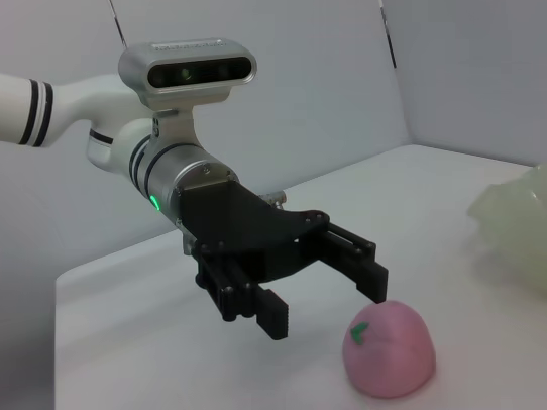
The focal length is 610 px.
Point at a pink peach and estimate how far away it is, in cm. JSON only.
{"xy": [389, 347], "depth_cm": 42.2}
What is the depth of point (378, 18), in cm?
97.9
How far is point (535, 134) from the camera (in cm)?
74.5
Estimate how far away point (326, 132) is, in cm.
99.1
